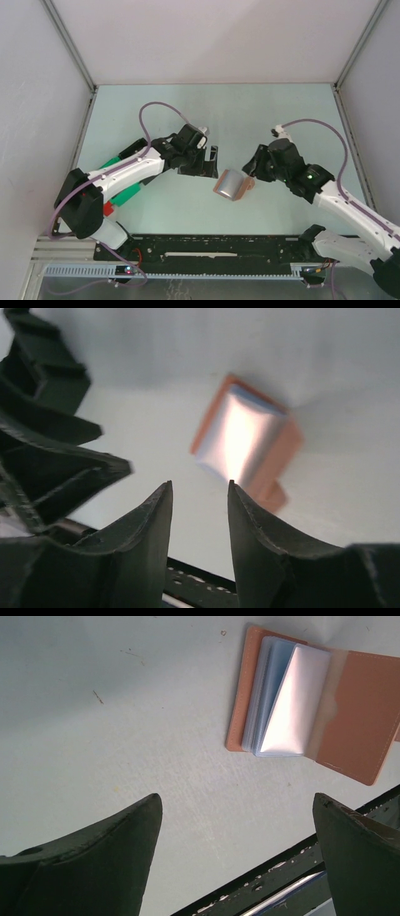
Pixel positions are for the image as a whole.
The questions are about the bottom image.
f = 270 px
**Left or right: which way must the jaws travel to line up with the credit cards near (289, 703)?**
That's right.

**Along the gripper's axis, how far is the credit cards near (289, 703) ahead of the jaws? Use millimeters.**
I'd say 104mm.

